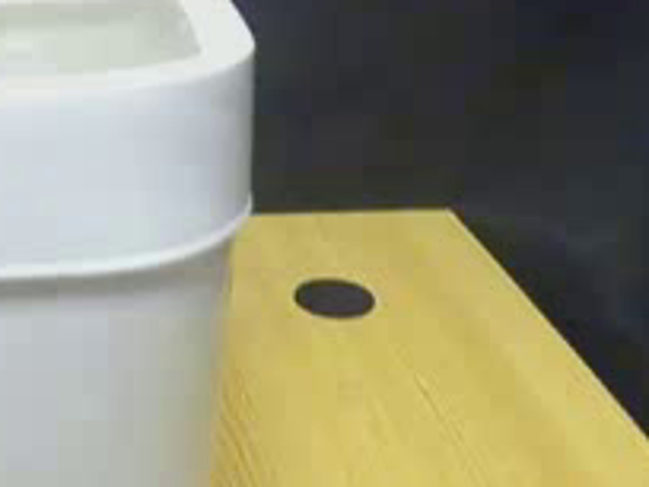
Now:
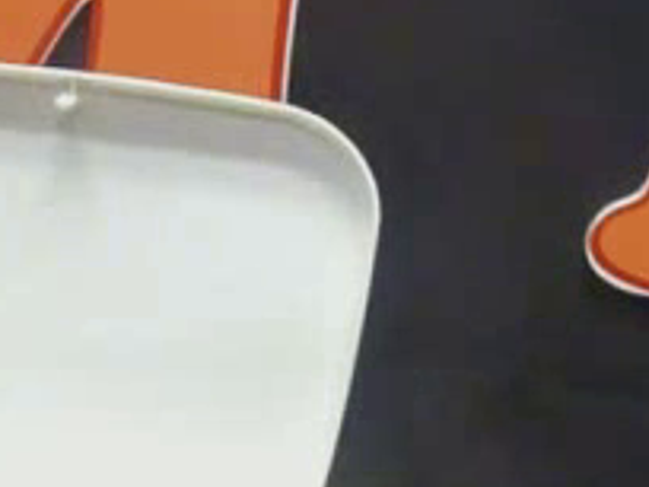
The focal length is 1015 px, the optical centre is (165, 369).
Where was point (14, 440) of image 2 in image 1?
out of view
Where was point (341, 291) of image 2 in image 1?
out of view
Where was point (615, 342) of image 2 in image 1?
out of view
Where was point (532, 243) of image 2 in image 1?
out of view
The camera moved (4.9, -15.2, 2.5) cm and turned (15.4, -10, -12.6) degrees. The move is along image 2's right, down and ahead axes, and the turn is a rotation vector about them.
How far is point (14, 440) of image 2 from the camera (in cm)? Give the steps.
Same point in image 1: out of view, so can't triangulate
Depth ~ 34.2 cm
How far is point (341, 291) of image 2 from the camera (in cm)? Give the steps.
Same point in image 1: out of view, so can't triangulate
Depth ~ 30.2 cm
